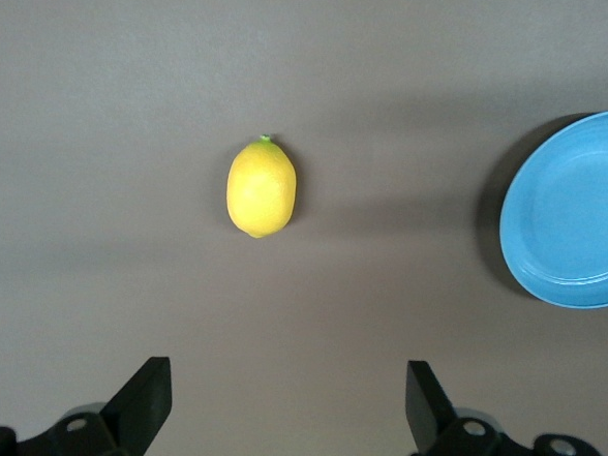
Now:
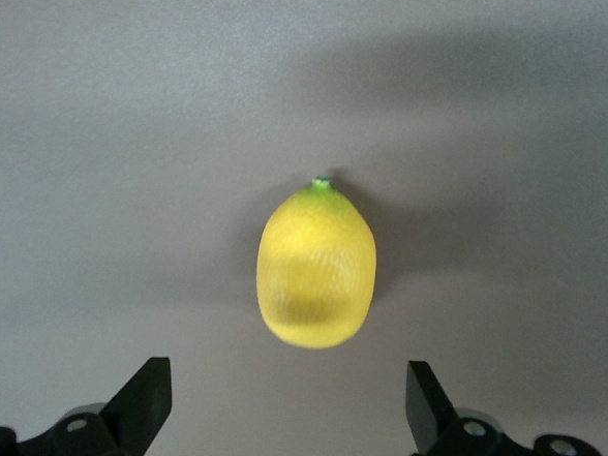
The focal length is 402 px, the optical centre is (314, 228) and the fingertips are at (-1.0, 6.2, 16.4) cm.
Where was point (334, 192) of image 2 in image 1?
[272, 143]
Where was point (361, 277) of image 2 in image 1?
[285, 188]
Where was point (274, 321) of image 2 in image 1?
[237, 219]
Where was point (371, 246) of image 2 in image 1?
[292, 172]
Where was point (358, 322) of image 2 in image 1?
[286, 214]
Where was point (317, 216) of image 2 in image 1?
[261, 153]
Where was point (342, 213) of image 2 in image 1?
[276, 153]
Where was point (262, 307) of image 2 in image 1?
[230, 211]
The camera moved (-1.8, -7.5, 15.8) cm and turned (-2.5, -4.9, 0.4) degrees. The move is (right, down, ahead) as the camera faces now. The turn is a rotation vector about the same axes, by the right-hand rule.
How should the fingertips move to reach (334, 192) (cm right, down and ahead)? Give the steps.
Same point in image 1: (272, 143)
Lens distortion: small
With the camera's turn undone = (272, 143) rotated by (2.5, 4.9, -0.4) degrees = (306, 125)
Shift in y = 125 - 192 = -67 px
Pixels from centre = 125 - 228 = -103 px
Depth = (focal length * move down - pixels from centre * move ahead) / shift = (402 * (-7.5) - (-103) * 15.8) / (-67) = (-3015 - (-1627.4)) / (-67) = -1387.6 / (-67) = 20.7 cm
Right of the camera = (x - centre x) * depth / focal length = (334 - 314) * 20.7 / 402 = 1.0 cm
Down from the camera = (y - centre y) * depth / focal length = (192 - 228) * 20.7 / 402 = -1.9 cm
From the fingertips = (right, down, depth) - fingertips = (1.0, -1.9, 20.7) - (-1.0, 6.2, 16.4) = (2.0, -8.1, 4.3) cm
Between the fingers? no
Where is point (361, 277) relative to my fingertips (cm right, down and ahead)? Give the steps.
Same point in image 1: (285, 188)
Lens distortion: small
With the camera's turn undone = (285, 188) rotated by (2.5, 4.9, -0.4) degrees = (319, 170)
Shift in y = 170 - 277 = -107 px
Pixels from centre = 170 - 228 = -58 px
Depth = (focal length * move down - pixels from centre * move ahead) / shift = (402 * (-7.5) - (-58) * 15.8) / (-107) = (-3015 - (-916.4)) / (-107) = -2098.6 / (-107) = 19.6 cm
Right of the camera = (x - centre x) * depth / focal length = (361 - 314) * 19.6 / 402 = 2.3 cm
Down from the camera = (y - centre y) * depth / focal length = (277 - 228) * 19.6 / 402 = 2.4 cm
From the fingertips = (right, down, depth) - fingertips = (2.3, 2.4, 19.6) - (-1.0, 6.2, 16.4) = (3.3, -3.8, 3.2) cm
Between the fingers? no
